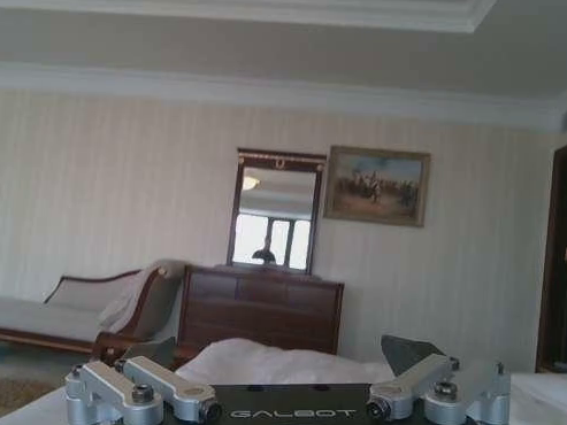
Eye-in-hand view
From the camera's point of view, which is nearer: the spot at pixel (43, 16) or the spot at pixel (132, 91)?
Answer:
the spot at pixel (43, 16)
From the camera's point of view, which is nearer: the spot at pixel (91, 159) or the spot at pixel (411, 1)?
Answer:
the spot at pixel (411, 1)
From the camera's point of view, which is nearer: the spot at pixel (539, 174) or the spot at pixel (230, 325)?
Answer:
the spot at pixel (230, 325)
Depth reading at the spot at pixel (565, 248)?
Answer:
11.4 feet
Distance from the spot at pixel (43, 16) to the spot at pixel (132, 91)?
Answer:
3.1 feet
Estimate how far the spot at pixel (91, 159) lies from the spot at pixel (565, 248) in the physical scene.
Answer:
12.6 feet
